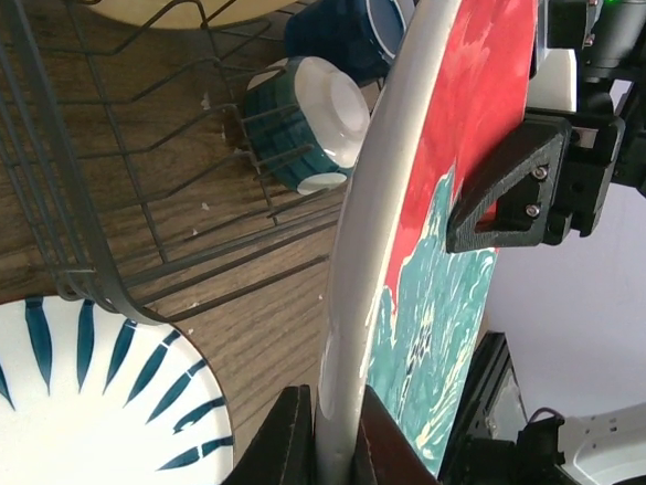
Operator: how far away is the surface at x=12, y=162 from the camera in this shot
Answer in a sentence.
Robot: By my estimate, the surface at x=12, y=162 is 8.7 inches from the camera.
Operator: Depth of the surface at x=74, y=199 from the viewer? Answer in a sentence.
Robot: In this image, the depth of the surface at x=74, y=199 is roughly 5.6 inches.
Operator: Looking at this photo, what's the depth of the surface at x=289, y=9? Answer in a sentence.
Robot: The scene depth at the surface at x=289, y=9 is 17.9 inches.
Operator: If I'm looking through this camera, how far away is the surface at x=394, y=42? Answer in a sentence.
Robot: The depth of the surface at x=394, y=42 is 15.2 inches.
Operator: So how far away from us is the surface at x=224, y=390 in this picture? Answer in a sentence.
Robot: Looking through the camera, the surface at x=224, y=390 is about 12.0 inches away.
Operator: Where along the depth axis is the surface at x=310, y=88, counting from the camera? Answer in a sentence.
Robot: The distance from the camera to the surface at x=310, y=88 comes out to 12.8 inches.
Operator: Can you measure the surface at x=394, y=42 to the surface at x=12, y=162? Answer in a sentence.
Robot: From the surface at x=394, y=42 to the surface at x=12, y=162 it is 12.2 inches.
